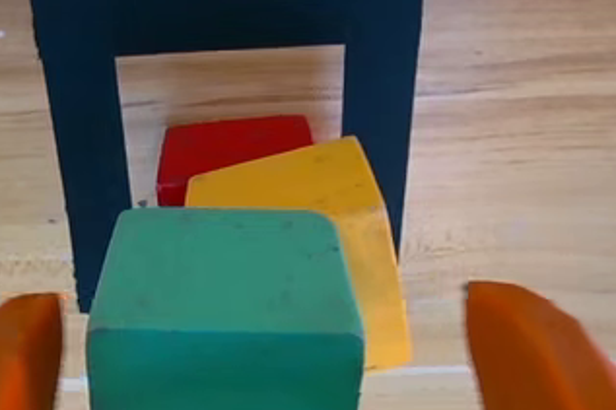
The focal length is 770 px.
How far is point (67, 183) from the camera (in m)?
0.226
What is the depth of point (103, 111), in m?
0.215
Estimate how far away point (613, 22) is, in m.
0.203
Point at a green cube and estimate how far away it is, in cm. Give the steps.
Location: (222, 356)
Endpoints: (88, 365), (364, 357)
Apparent size = √((364 - 88)² + (365 - 357)²) = 276 px
True size ≈ 3.9 cm
Distance from the camera = focal length × true size / apparent size = 770 × 3.9 / 276 = 10.9 cm
